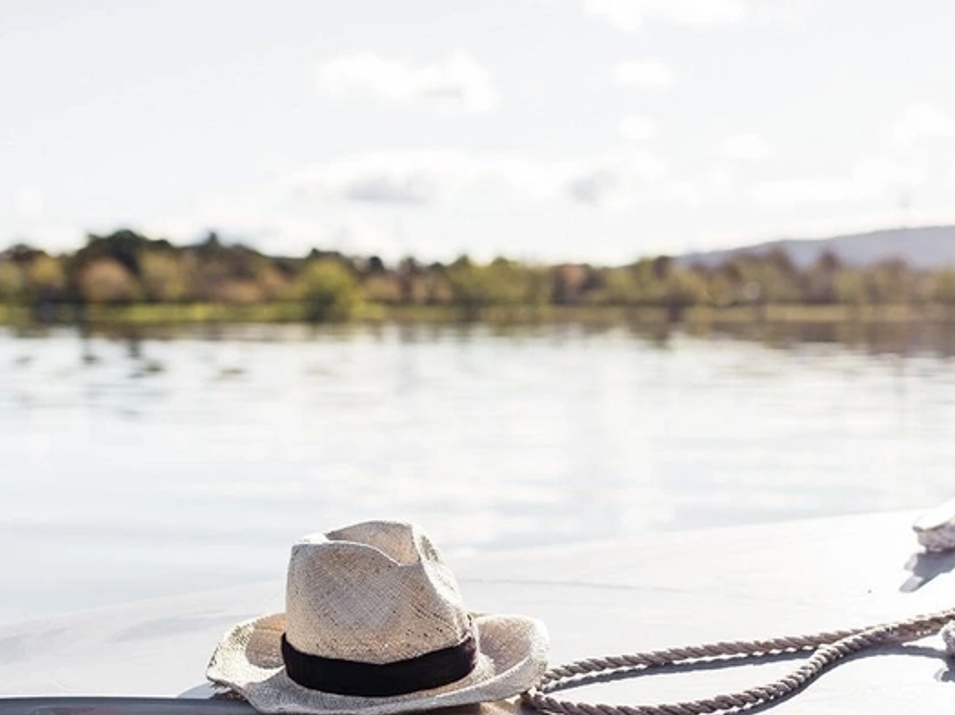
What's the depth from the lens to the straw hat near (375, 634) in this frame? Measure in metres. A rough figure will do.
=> About 2.27 m.
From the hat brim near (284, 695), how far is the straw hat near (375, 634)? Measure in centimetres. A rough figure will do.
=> About 10 cm, straight-line.
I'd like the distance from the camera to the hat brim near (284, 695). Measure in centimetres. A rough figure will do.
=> Roughly 231 cm.
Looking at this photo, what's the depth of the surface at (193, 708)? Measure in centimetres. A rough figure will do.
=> Close to 236 cm.
